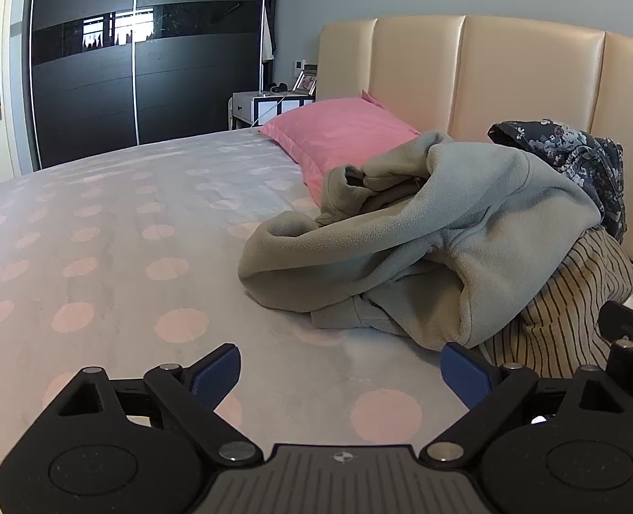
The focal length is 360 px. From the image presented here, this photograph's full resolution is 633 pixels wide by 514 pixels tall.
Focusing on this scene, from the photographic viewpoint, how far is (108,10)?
1583 mm

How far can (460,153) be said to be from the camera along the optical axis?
341 mm

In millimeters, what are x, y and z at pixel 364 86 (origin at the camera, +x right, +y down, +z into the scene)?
(187, -713, 1351)

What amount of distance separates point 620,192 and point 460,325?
1.097 feet

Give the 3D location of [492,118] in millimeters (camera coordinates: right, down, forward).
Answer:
(496, -403, 870)

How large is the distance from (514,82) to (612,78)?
11.60 inches

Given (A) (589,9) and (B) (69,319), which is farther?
(A) (589,9)

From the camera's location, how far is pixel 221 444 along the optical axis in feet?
0.210

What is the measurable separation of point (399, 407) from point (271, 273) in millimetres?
219

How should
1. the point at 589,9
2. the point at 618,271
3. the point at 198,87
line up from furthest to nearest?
the point at 198,87, the point at 589,9, the point at 618,271

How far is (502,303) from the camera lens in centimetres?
31.7

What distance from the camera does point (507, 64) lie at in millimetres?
764

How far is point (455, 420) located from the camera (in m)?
0.305

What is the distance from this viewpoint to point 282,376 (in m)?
0.361

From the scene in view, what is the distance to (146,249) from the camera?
592 millimetres

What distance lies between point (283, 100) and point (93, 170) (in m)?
1.043

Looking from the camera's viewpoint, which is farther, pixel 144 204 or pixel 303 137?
pixel 303 137

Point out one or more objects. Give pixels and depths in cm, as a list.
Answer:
- dark floral garment (573, 160): 37.1 cm
- cream padded headboard (507, 80): 78.5 cm
- dark sliding wardrobe (151, 66): 193.6 cm
- nightstand (269, 106): 170.4 cm
- pink pillow (340, 137): 92.6 cm
